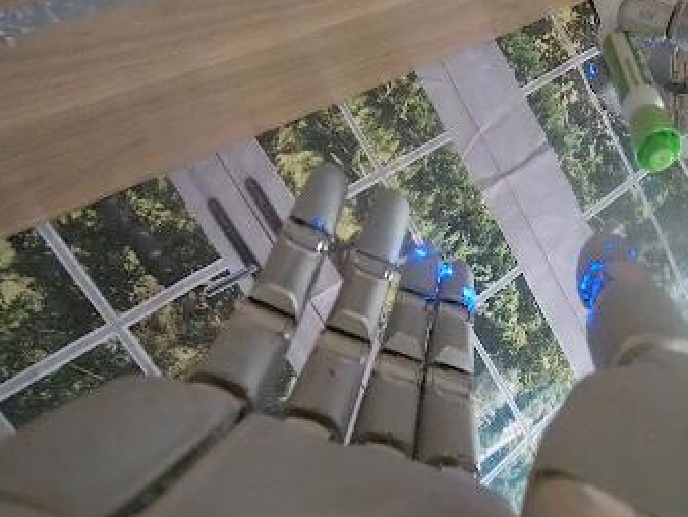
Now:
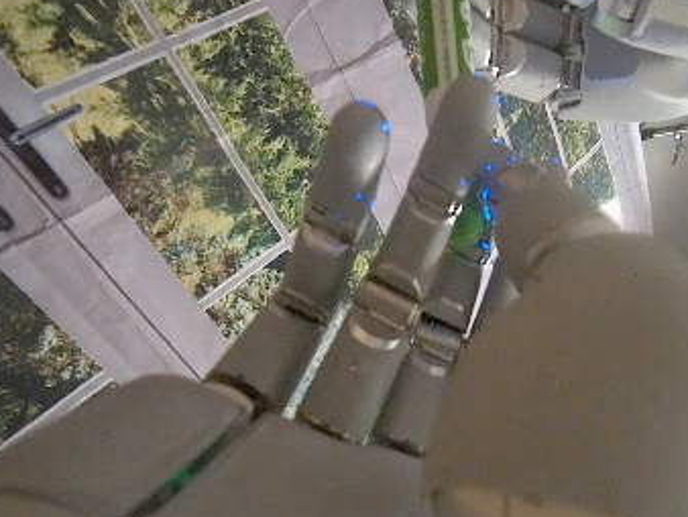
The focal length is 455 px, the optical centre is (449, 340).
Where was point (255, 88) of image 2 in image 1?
[440, 196]
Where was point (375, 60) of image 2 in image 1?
[532, 164]
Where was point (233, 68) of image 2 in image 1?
[425, 183]
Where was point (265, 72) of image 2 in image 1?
[448, 184]
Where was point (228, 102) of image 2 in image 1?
[421, 208]
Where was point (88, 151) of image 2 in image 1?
[330, 250]
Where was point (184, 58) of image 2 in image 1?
[393, 180]
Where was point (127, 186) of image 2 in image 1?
[350, 273]
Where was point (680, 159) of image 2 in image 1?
out of view
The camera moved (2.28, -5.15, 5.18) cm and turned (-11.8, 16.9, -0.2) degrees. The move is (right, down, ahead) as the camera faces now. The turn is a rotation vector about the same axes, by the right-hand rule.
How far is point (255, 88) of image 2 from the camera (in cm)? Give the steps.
Match in image 1: (440, 196)
Lens distortion: small, but non-square pixels can throw off triangulation
Depth ≈ 48.1 cm
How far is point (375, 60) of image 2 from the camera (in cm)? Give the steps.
Match in image 1: (532, 164)
Lens distortion: small, but non-square pixels can throw off triangulation
Depth ≈ 56.9 cm
